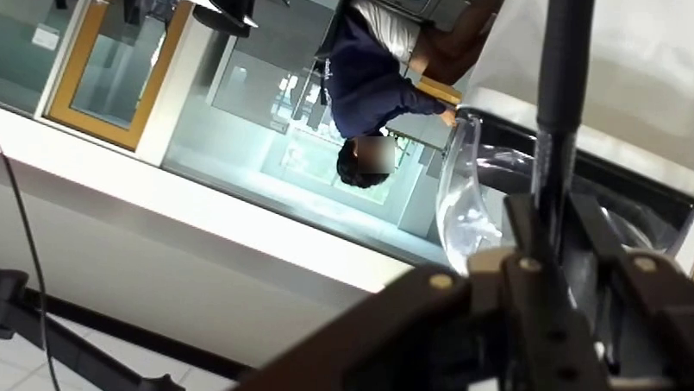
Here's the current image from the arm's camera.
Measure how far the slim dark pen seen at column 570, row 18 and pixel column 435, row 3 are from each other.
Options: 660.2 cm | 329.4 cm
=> 329.4 cm
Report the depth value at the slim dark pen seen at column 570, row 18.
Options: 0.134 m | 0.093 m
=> 0.134 m
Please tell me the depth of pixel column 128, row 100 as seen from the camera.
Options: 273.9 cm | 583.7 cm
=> 583.7 cm
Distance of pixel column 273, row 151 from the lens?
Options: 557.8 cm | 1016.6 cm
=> 557.8 cm
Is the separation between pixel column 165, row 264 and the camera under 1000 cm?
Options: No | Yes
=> Yes
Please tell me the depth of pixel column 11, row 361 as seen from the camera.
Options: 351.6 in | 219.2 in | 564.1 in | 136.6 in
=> 136.6 in
